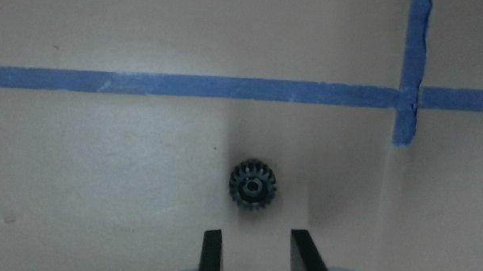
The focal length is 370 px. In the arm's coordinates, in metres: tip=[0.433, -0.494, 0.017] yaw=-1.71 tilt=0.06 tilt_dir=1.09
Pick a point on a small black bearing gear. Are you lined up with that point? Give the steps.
Small black bearing gear: pixel (251, 183)
Going straight down, the gripper lands at: (255, 230)
Offset right in the image ≈ -0.002 m
Offset up in the image ≈ 0.026 m
Image right, in the arm's axes = (cos(yaw), sin(yaw)) = (cos(-1.71), sin(-1.71)) = (-0.139, -0.990)
Image up, in the arm's axes = (-sin(yaw), cos(yaw)) = (0.990, -0.139)
Move = offset right × image right + offset up × image up = -0.002 × (-0.139, -0.990) + 0.026 × (0.990, -0.139) = (0.026, -0.002) m
Target = tip + move = (0.433, -0.494) + (0.026, -0.002) = (0.459, -0.496) m
Length of the move = √(0.026² + (-0.002)²) = 0.026 m
Lined up (within 0.02 m)? 0.026 ≥ 0.02, so no
